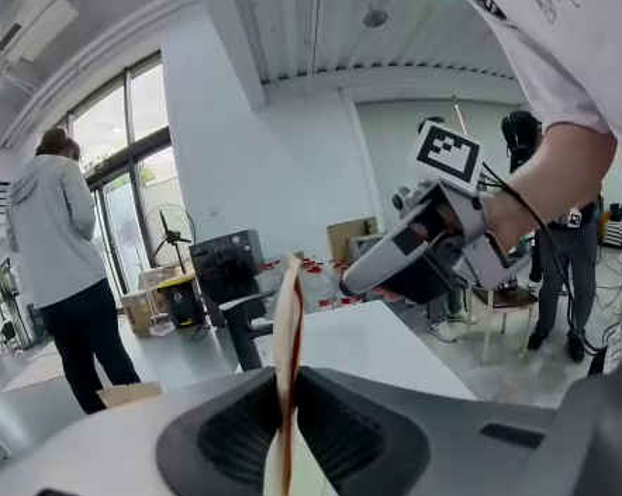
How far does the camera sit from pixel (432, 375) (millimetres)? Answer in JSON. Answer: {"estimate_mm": 304}
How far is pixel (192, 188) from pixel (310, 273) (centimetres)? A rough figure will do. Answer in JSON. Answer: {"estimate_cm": 183}
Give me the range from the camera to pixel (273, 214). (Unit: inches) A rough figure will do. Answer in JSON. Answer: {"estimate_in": 96}
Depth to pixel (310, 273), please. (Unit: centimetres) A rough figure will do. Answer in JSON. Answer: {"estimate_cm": 171}
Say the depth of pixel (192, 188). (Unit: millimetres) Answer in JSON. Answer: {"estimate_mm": 2326}
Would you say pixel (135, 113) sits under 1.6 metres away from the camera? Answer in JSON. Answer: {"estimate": false}
